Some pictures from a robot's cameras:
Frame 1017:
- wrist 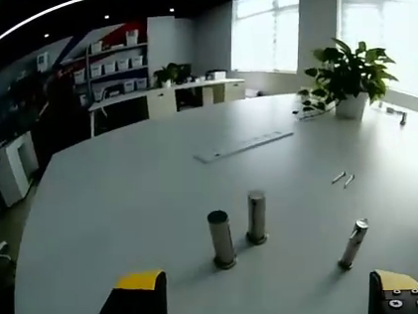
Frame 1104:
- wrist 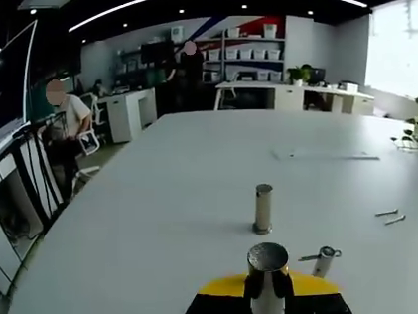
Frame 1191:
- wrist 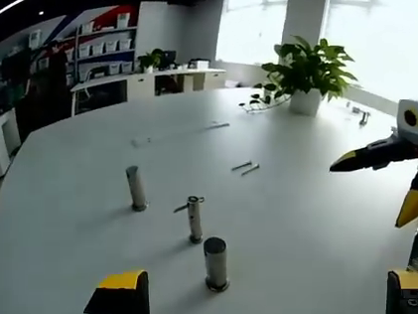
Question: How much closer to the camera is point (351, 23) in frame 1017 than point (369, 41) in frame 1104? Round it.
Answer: 37 in.

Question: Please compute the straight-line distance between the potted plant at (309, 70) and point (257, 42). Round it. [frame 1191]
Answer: 114 in.

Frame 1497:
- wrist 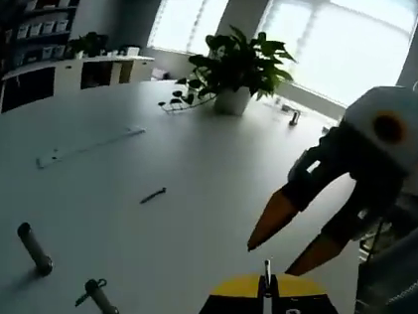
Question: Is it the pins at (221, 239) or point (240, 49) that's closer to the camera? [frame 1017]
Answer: The pins at (221, 239).

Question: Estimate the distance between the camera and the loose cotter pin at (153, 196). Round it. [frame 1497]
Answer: 13 in.

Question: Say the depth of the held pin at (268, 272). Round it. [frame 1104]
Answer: 3 in.

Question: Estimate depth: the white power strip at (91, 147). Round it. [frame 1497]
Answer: 17 in.

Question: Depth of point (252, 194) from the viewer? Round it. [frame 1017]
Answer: 8 in.

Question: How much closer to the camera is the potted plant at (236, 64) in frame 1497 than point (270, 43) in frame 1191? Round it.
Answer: 87 in.

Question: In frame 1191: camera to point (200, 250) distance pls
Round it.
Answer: 9 in.

